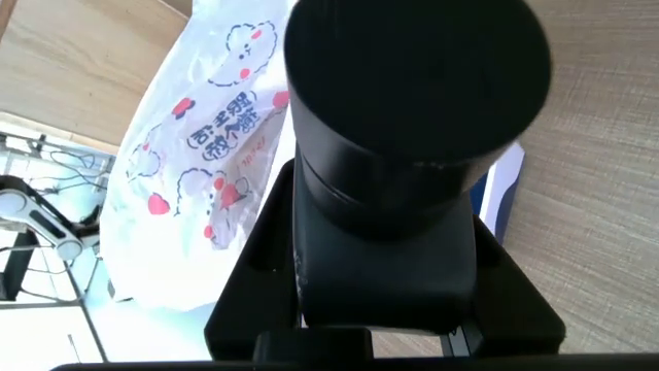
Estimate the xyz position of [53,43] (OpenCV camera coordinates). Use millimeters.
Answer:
(-486, -245, 587)

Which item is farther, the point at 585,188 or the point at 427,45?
the point at 585,188

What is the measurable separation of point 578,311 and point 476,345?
196mm

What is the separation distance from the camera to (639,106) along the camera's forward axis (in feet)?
0.71

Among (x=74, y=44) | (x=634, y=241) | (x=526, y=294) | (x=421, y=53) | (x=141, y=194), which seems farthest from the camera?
(x=74, y=44)

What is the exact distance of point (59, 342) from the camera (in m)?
2.14

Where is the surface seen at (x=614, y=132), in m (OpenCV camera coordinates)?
(0.190, -0.034, 0.223)

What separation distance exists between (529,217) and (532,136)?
0.06 m

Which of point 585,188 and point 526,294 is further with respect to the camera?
point 585,188

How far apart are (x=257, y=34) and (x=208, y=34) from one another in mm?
64

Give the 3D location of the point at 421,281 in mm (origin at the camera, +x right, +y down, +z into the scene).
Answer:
(19, 20, 69)

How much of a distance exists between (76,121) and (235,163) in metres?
0.41

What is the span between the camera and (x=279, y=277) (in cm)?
8.0

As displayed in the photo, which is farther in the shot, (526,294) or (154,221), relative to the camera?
(154,221)

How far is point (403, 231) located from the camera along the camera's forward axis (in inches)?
2.59

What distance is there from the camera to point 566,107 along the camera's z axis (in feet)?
0.80

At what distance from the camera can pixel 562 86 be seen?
24.9 cm

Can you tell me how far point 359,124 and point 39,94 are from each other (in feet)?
2.56

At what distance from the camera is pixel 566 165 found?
23.6 cm

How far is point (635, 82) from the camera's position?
0.729 ft

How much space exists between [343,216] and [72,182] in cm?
275.7

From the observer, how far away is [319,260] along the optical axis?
0.226ft

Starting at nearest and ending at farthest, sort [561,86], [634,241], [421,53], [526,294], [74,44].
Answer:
1. [421,53]
2. [526,294]
3. [634,241]
4. [561,86]
5. [74,44]
